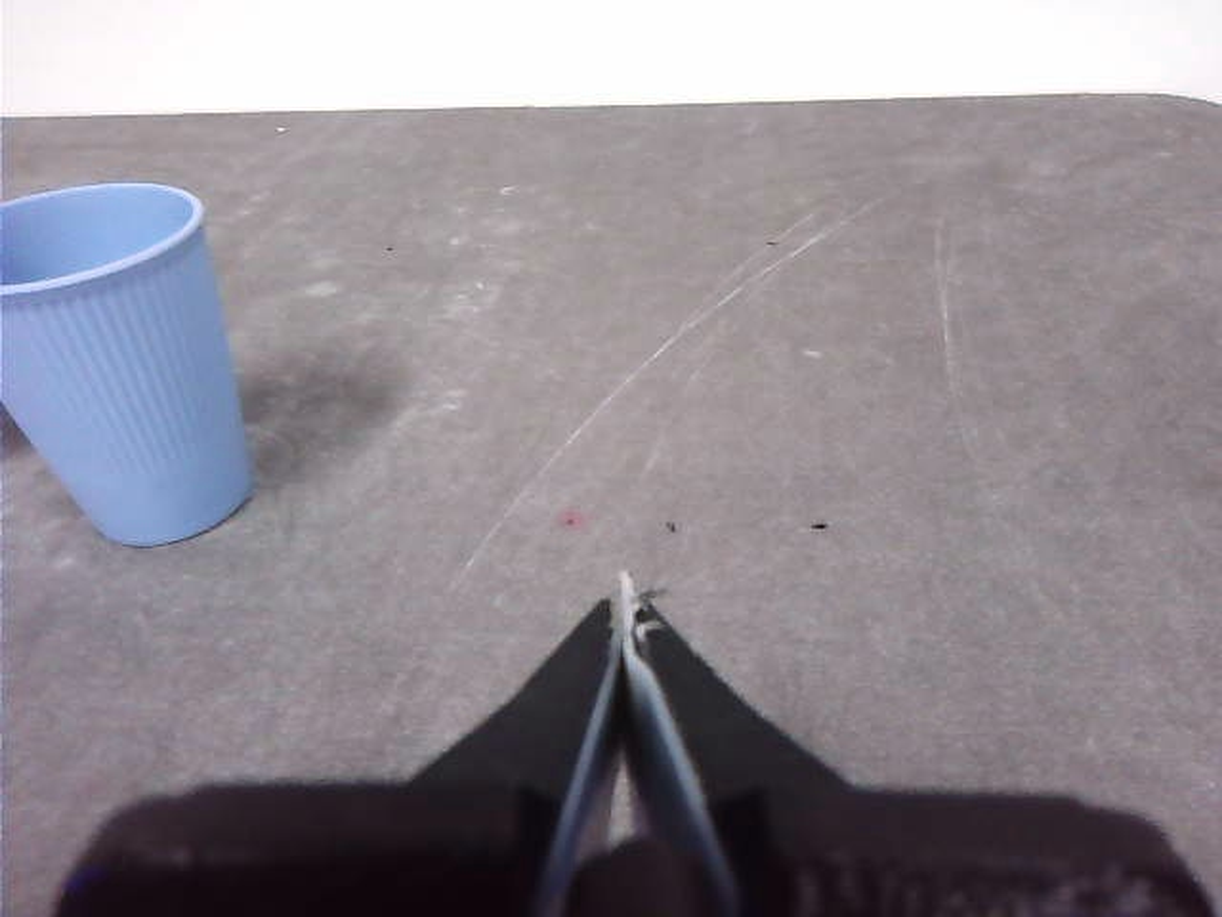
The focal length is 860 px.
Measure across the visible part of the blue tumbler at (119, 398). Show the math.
True size: about 12.0 cm
Endpoints: (82, 188), (145, 545)
Size in pixels = sqrt((145 - 82)^2 + (545 - 188)^2) = 363 px
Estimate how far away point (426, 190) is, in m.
0.564
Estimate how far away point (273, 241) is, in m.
0.507
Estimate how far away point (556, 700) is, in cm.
9.5
